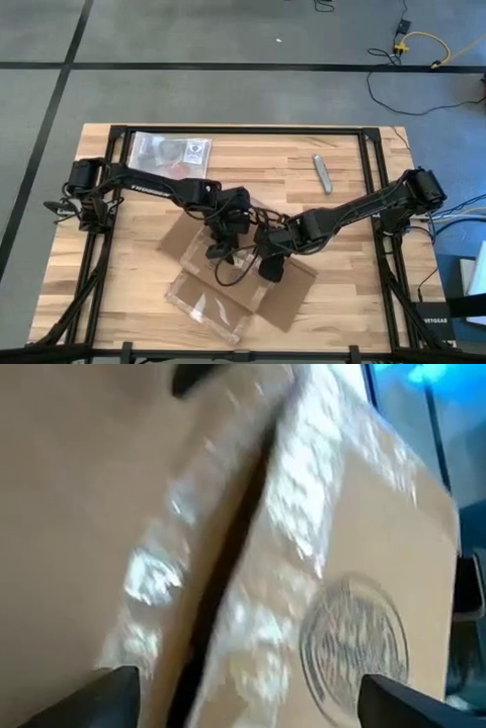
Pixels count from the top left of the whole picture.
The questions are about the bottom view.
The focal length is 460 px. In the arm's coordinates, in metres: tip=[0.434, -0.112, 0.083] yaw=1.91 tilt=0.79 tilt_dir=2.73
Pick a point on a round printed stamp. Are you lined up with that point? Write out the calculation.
Round printed stamp: at (356, 650)
Going straight down, the gripper lands at: (210, 696)
Gap right in the picture: about 0.071 m
Gap up in the picture: about 0.016 m
Picture right, in the arm's axes = (cos(yaw), sin(yaw)) = (cos(1.91), sin(1.91)) = (-0.333, 0.943)
Picture up, in the arm's axes = (-sin(yaw), cos(yaw)) = (-0.943, -0.333)
Move = gap right * picture right + gap up * picture up = 0.071 * (-0.333, 0.943) + 0.016 * (-0.943, -0.333) = (-0.039, 0.062) m
Goal = tip + move = (0.434, -0.112) + (-0.039, 0.062) = (0.395, -0.050) m
Distance to move = sqrt((-0.039)^2 + 0.062^2) = 0.073 m
Lined up (within 0.02 m)? 0.073 >= 0.02, so no
